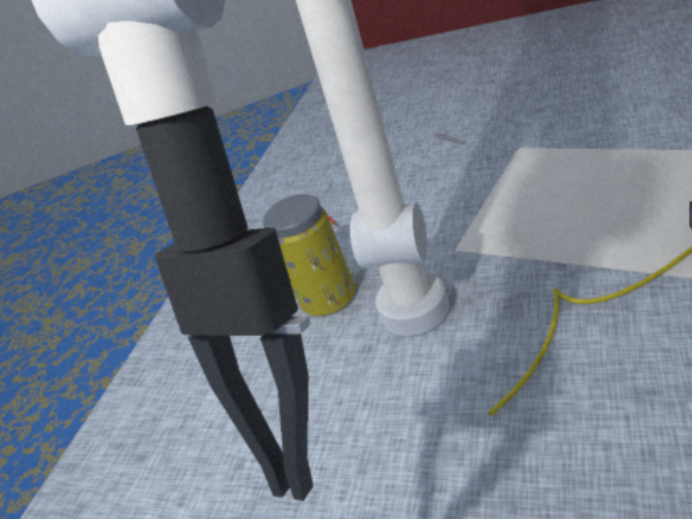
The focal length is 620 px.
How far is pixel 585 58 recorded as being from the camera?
1.169 metres

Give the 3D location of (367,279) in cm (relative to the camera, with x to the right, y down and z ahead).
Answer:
(3.0, 2.8, 85.2)

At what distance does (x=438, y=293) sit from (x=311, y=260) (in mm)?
158

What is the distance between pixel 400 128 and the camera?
3.868 feet

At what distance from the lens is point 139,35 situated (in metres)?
0.299

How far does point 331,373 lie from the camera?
0.736 metres

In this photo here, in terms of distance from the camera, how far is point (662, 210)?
0.775 metres

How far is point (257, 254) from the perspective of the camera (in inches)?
13.23

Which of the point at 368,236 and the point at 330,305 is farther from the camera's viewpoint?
the point at 330,305

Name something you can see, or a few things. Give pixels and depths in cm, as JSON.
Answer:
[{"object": "jar", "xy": [311, 254], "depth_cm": 75.6}]

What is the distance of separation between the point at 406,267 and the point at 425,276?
0.159ft

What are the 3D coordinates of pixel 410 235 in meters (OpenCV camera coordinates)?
(0.069, -0.026, 0.661)

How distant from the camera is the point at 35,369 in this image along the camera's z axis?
7.590 ft

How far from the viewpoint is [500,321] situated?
0.717 m

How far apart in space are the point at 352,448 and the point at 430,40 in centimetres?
114.4

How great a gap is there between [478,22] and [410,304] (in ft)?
3.307

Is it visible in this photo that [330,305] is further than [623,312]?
Yes
